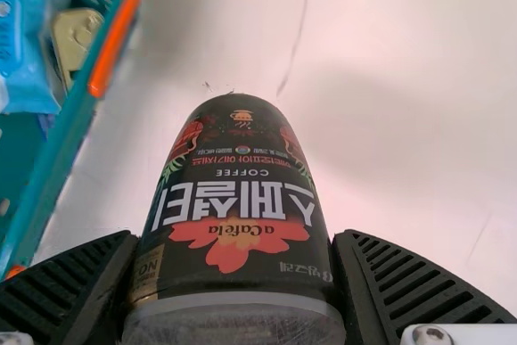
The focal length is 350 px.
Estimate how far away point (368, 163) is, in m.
0.303
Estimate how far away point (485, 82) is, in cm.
30.8
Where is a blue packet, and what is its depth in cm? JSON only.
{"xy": [15, 75], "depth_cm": 33.8}
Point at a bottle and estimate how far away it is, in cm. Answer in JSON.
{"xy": [233, 339], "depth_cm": 8.6}
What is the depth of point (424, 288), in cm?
8.6
